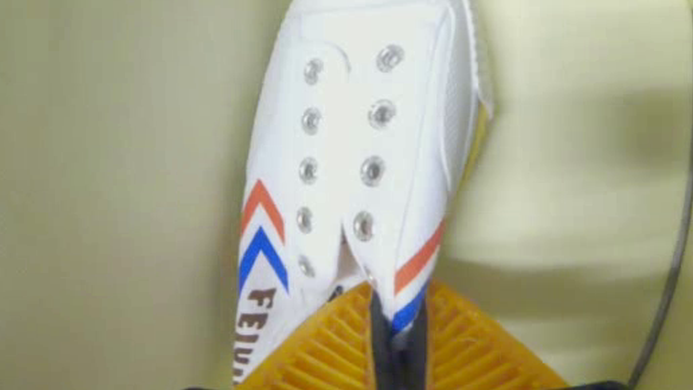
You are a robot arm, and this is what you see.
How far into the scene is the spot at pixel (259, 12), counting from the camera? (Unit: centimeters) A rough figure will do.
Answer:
17
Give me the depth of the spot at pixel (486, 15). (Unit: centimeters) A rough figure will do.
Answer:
17
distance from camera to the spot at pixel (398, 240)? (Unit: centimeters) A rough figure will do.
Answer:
13
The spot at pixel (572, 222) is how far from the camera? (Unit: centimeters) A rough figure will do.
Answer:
16
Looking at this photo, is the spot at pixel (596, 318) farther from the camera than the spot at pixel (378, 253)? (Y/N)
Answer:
Y
